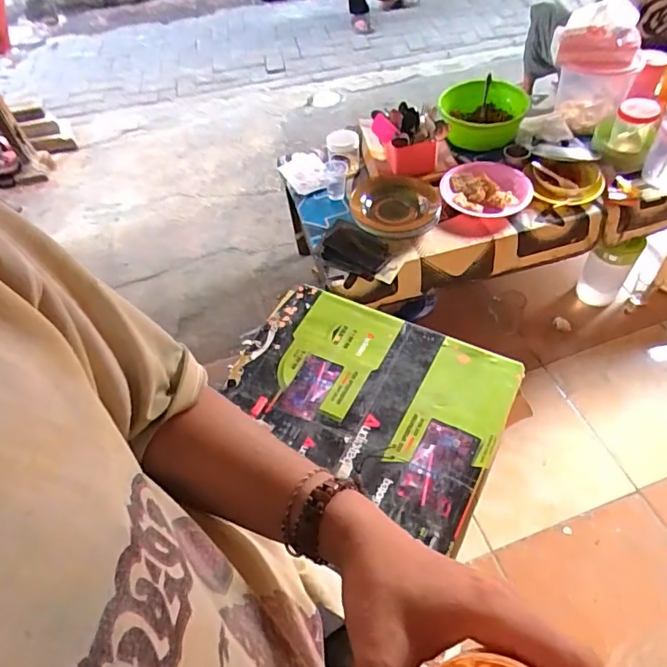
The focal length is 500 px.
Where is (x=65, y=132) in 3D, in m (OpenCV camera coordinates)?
(-1.310, -0.985, 2.443)

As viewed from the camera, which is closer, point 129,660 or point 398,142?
point 129,660

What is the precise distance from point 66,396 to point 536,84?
2441 millimetres

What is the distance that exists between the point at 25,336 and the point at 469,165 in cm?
136.1

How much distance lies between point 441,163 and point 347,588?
4.523ft

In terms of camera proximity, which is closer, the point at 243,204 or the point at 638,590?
the point at 638,590

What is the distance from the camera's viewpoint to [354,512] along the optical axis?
28.2 centimetres

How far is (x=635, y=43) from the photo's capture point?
1.277 m

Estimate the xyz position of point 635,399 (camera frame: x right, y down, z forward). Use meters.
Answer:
(0.825, 0.181, 1.367)

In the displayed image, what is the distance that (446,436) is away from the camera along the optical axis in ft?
2.868

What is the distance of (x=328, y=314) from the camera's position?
1066mm

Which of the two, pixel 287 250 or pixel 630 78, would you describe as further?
pixel 287 250

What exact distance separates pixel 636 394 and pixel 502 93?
955 millimetres

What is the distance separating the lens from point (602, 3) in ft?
4.271

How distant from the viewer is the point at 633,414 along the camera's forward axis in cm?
134.9

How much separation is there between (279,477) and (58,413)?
0.472ft

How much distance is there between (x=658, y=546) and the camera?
3.720 ft

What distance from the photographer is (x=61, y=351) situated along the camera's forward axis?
210 mm

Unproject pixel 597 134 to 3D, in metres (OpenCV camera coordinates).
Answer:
(0.739, -0.555, 1.397)

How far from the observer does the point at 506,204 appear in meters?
1.280

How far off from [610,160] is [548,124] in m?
0.206

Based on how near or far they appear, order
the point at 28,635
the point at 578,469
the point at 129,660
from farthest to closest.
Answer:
the point at 578,469 > the point at 129,660 > the point at 28,635

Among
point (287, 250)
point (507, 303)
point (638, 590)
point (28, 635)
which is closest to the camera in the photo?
point (28, 635)
